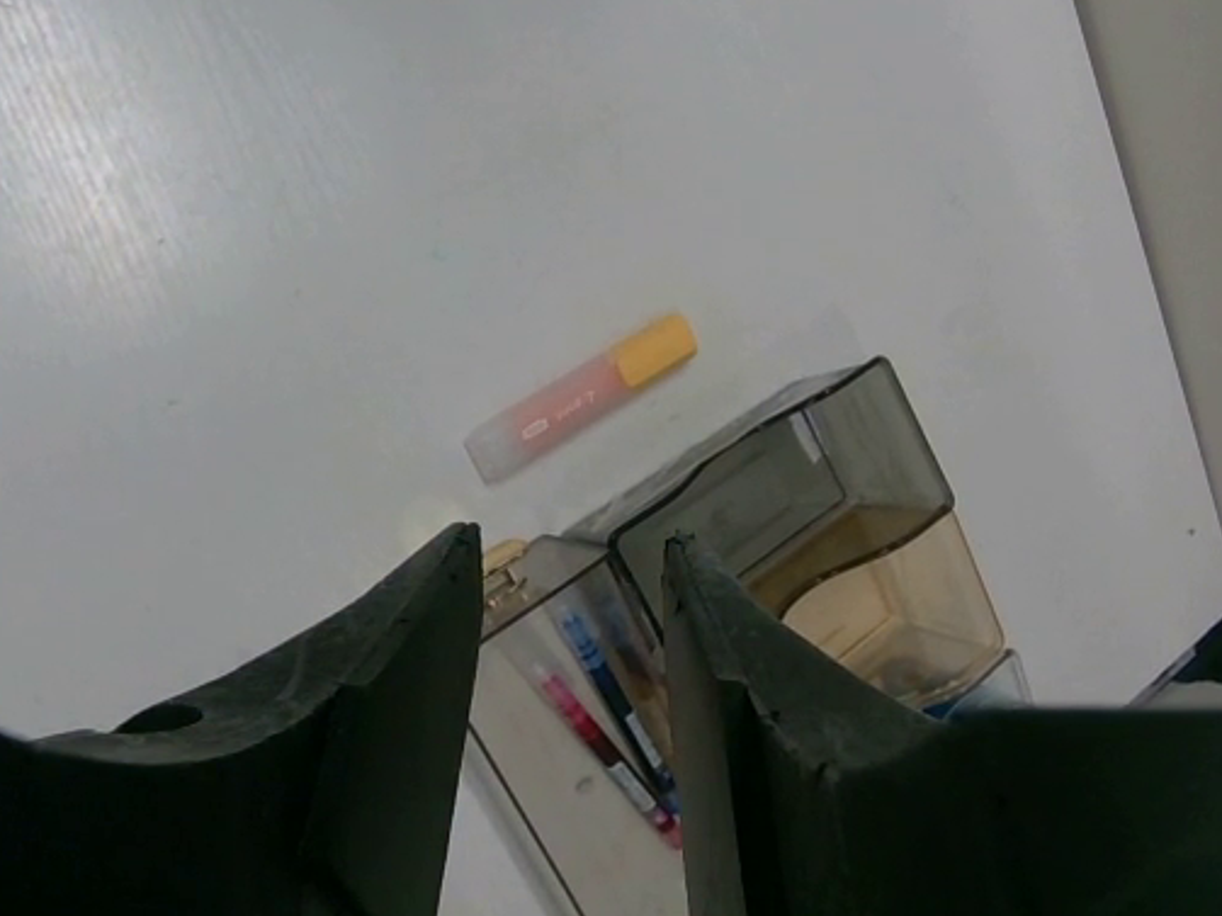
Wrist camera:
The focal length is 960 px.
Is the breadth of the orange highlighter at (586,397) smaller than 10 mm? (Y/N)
N

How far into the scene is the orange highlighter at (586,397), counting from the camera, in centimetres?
41.6

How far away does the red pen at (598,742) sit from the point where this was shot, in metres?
0.426

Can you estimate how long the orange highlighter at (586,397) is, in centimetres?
11.7

